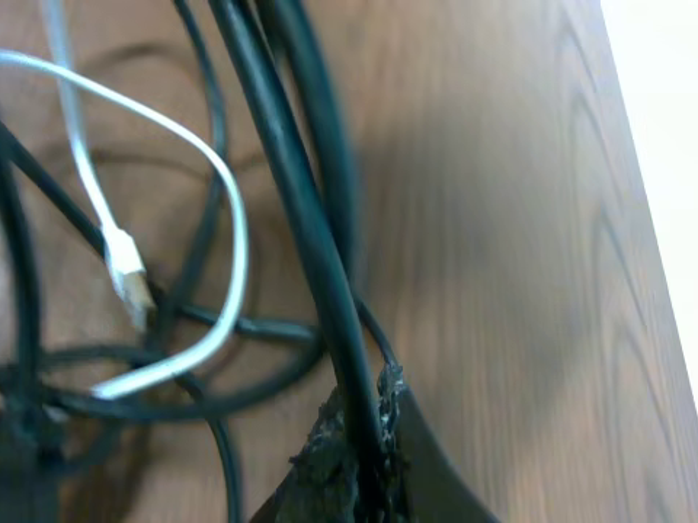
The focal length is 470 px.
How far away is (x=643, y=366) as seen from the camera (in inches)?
13.03

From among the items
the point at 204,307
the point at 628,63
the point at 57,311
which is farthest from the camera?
the point at 628,63

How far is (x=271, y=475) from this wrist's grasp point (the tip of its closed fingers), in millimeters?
81

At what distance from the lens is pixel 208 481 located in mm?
149

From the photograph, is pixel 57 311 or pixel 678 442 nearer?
pixel 57 311

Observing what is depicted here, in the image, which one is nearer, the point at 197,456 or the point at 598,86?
the point at 197,456

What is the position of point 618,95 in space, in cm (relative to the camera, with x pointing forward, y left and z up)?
(46.9, -27.6, 17.0)

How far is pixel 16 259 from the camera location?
0.432 feet

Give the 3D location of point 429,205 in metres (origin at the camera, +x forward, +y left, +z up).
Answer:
(0.247, -0.043, 0.029)

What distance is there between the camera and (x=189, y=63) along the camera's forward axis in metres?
0.189

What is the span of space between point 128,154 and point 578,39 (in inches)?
17.52

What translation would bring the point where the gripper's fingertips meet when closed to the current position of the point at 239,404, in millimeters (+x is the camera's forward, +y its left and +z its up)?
(66, 40, -14)

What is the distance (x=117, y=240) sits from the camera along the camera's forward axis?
0.494ft

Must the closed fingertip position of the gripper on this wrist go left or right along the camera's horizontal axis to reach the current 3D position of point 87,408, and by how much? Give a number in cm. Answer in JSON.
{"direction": "left", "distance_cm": 7.4}

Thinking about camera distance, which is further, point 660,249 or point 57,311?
point 660,249

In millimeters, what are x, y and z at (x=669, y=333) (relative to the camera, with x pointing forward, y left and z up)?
(373, -261, -59)

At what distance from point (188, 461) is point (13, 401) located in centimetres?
5.1

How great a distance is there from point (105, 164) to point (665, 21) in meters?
0.543

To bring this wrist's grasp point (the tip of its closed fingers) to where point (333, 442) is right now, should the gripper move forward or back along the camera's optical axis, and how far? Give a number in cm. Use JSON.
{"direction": "back", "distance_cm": 2.3}

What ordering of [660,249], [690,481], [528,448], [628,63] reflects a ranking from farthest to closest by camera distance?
[628,63] > [660,249] > [690,481] > [528,448]

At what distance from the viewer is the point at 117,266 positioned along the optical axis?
0.487 feet

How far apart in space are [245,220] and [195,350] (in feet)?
0.174

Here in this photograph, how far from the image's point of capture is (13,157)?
0.469 ft

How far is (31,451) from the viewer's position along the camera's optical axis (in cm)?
12.5

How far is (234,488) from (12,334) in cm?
8.0

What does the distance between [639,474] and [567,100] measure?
287 mm

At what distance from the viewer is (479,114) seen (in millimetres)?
302
